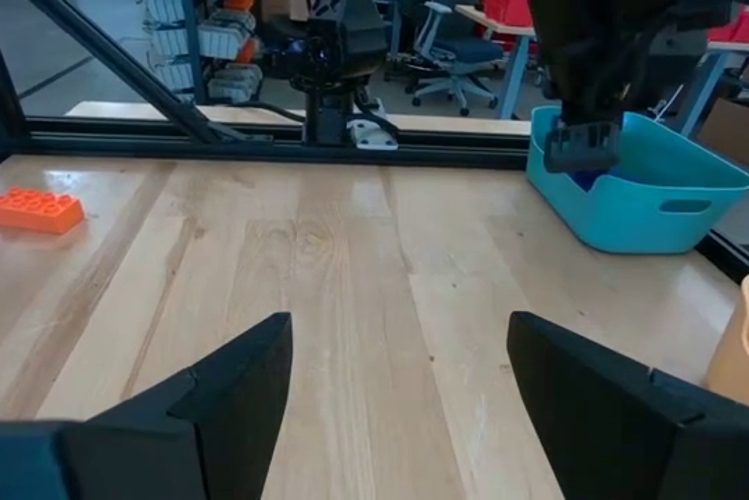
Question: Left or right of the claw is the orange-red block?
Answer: Pretty sure it's left.

